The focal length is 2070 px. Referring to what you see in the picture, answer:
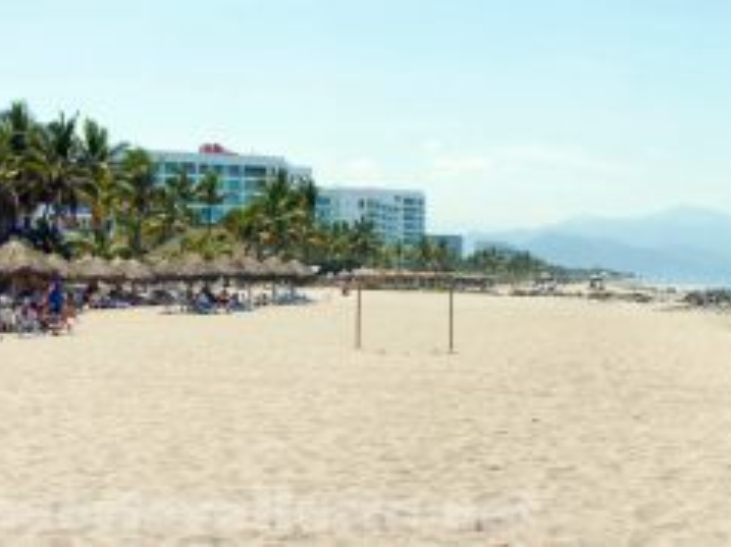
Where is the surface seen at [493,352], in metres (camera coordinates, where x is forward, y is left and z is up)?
(28.55, -1.74, -1.10)

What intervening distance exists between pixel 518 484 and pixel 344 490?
1039 mm

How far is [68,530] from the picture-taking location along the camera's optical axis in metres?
9.36

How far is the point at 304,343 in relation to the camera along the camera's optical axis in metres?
30.5

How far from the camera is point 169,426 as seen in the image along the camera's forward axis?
1471 centimetres

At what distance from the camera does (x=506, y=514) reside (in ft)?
33.5

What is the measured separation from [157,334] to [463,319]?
1692 centimetres

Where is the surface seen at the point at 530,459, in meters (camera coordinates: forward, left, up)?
(12.82, -1.01, -1.15)

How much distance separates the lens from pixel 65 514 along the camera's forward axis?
9877 mm

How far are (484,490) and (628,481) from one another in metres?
0.97

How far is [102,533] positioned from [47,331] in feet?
76.9

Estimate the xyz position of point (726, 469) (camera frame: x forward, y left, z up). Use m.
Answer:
(12.44, -2.14, -1.17)

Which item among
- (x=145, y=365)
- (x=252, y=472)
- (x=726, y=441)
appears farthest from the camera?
(x=145, y=365)

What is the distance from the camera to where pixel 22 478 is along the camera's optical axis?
37.5ft

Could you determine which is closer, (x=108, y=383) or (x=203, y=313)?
(x=108, y=383)

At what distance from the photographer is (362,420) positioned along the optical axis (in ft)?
51.2

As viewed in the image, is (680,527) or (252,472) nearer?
(680,527)

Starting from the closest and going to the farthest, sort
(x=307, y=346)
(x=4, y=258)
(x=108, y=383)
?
(x=108, y=383), (x=307, y=346), (x=4, y=258)

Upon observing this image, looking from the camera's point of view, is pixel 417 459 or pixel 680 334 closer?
pixel 417 459

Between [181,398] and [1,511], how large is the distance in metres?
7.62

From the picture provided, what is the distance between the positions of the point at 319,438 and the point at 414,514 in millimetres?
3939

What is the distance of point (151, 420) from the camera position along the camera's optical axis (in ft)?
49.9

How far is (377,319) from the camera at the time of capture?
154 ft
